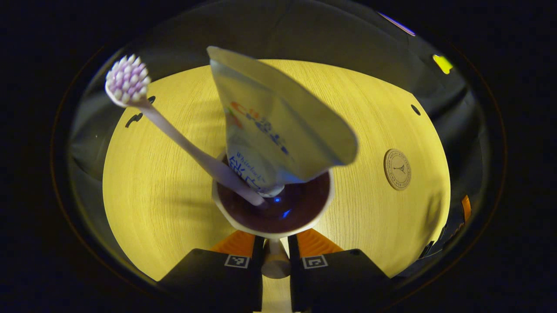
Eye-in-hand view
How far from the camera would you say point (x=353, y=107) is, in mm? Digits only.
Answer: 203
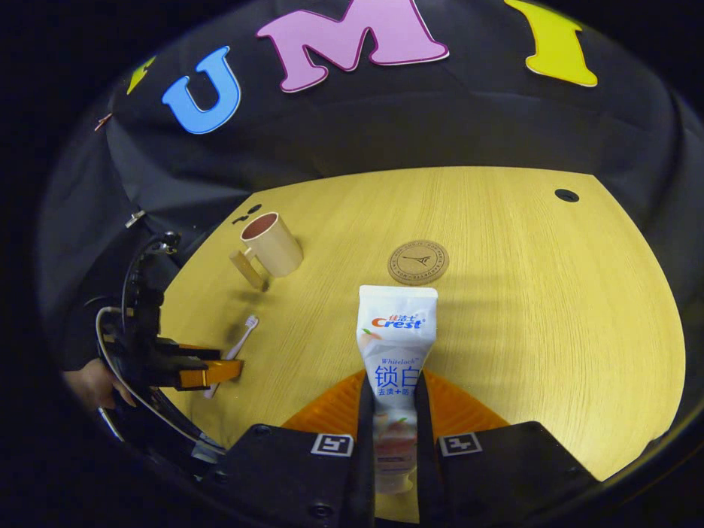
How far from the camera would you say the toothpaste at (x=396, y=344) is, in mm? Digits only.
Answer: 121
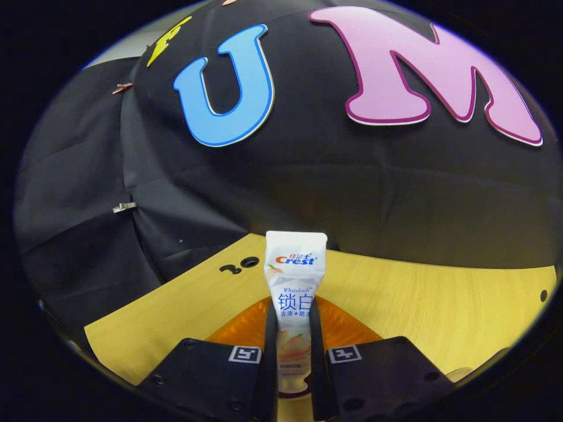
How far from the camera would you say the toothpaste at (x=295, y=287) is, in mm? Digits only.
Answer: 118
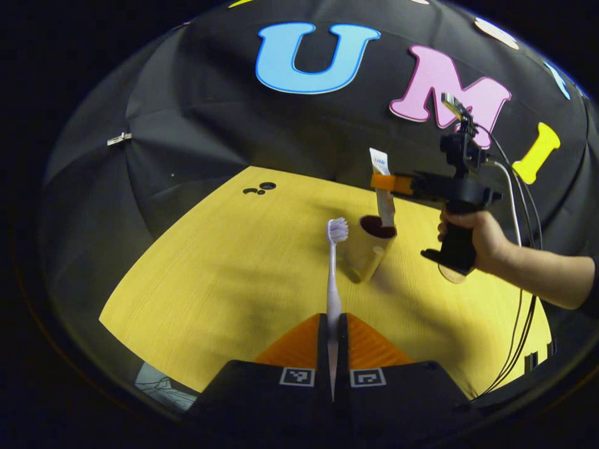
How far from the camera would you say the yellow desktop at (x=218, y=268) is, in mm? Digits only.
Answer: 335
